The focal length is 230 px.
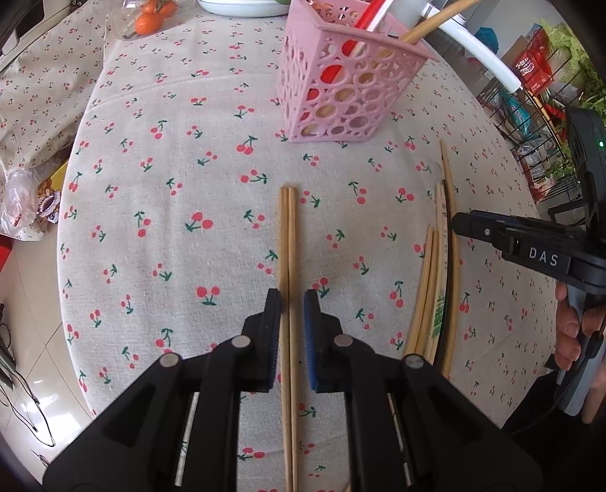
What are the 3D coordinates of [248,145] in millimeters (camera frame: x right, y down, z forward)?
(-32, -67, 157)

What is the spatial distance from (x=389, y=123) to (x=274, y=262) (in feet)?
0.56

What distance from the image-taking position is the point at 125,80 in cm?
15.3

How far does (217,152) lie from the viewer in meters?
0.15

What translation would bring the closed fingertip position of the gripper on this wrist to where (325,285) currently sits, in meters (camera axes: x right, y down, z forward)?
(0.020, -0.006, 0.007)

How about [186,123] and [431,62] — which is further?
[431,62]

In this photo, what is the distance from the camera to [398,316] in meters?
0.14

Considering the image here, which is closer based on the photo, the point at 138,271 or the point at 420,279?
the point at 138,271

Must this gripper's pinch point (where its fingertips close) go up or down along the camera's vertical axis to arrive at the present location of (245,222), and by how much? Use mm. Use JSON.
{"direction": "up", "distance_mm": 44}

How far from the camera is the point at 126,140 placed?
0.14 m

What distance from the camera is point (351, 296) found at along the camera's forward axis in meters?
0.14

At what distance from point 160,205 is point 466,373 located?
272mm

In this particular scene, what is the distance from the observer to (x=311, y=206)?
151 millimetres

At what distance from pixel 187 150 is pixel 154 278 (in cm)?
9.1

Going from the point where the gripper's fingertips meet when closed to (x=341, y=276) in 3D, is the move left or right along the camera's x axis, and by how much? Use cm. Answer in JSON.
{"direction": "right", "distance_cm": 3.0}

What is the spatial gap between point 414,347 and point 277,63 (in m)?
0.28

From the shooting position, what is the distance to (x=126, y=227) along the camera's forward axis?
0.13 m

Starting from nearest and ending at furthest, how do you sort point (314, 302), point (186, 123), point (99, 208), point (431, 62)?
point (314, 302) → point (99, 208) → point (186, 123) → point (431, 62)

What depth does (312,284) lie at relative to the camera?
13.7 centimetres

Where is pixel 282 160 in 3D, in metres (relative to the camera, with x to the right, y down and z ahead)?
(-0.007, -0.055, 0.158)

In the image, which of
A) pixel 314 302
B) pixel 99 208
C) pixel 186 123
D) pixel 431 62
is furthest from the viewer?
pixel 431 62

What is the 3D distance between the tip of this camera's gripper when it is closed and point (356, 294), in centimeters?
4.1

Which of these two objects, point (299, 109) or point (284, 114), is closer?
point (299, 109)

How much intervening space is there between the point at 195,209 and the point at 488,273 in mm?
257

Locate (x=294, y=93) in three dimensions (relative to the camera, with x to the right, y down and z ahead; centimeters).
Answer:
(0.1, -9.5, 13.2)

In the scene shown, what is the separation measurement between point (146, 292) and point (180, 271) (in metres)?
0.03

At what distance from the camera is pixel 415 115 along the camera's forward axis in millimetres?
204
